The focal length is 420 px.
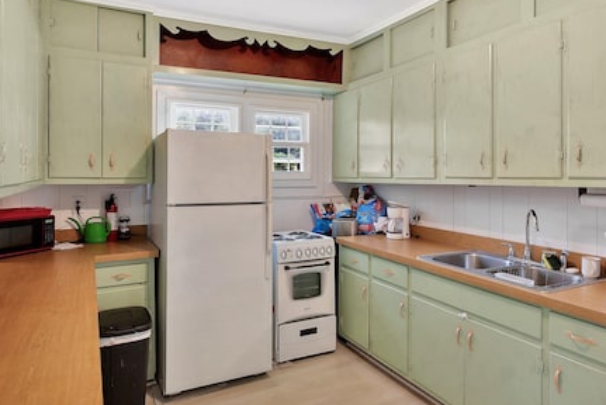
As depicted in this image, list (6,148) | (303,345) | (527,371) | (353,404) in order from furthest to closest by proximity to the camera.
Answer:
(303,345) > (353,404) > (527,371) > (6,148)

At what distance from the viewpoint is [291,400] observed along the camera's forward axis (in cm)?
289

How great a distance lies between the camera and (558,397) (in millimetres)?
2049

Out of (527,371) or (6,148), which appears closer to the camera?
(6,148)

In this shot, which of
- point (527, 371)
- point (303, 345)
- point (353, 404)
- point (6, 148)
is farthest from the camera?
point (303, 345)

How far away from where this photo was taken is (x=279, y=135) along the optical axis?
4.06 meters

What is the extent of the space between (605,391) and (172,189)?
8.15 feet

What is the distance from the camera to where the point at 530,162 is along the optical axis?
239 cm

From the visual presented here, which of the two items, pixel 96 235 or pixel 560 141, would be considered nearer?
pixel 560 141

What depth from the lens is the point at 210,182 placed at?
9.40 ft

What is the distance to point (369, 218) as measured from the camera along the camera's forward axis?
391cm

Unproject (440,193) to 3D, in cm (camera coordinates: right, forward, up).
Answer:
(111, 347, 8)

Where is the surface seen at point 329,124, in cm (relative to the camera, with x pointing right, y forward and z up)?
(27, 425, 80)

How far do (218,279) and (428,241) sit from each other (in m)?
1.74

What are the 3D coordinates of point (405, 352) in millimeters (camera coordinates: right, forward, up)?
(700, 2982, -1022)

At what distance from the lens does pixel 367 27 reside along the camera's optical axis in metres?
3.65

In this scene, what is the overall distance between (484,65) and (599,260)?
4.23 ft

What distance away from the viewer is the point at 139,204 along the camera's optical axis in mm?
3470

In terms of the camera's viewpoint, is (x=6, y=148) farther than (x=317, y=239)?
No

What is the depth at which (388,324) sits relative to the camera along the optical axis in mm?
3146

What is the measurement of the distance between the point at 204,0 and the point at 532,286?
279cm

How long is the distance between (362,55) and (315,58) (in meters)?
0.43

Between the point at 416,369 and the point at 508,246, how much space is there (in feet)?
3.36
